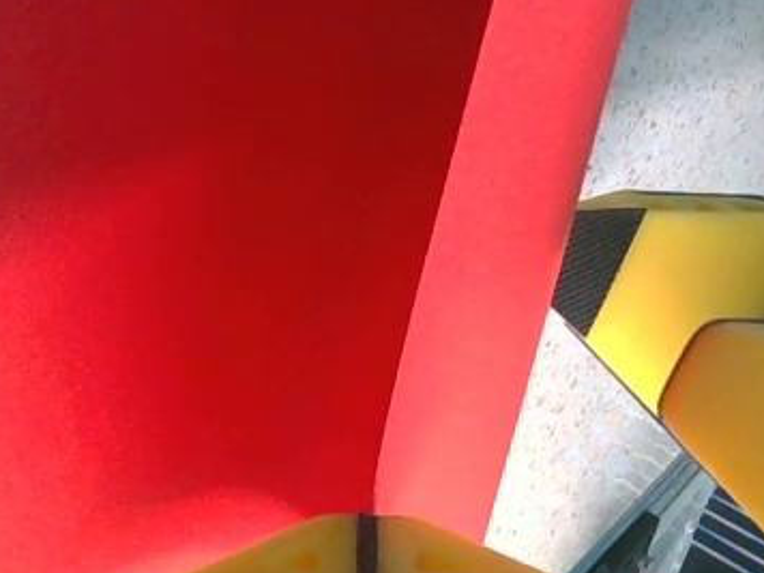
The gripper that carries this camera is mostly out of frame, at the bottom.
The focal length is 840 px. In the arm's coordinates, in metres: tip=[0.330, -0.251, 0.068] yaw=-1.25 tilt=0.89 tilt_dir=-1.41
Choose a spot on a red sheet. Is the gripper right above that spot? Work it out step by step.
Red sheet: at (254, 114)
Spot straight below the gripper: (116, 379)
Offset right in the image ≈ 0.027 m
Offset up in the image ≈ 0.032 m
Image right, in the arm's axes = (cos(yaw), sin(yaw)) = (cos(-1.25), sin(-1.25)) = (0.315, -0.949)
Image up, in the arm's axes = (-sin(yaw), cos(yaw)) = (0.949, 0.315)
Move = offset right × image right + offset up × image up = 0.027 × (0.315, -0.949) + 0.032 × (0.949, 0.315) = (0.039, -0.016) m
New position = tip + move = (0.330, -0.251) + (0.039, -0.016) = (0.369, -0.267) m
Length of the move = √(0.039² + (-0.016)²) = 0.042 m
Lined up (within 0.02 m)? 0.042 ≥ 0.02, so no
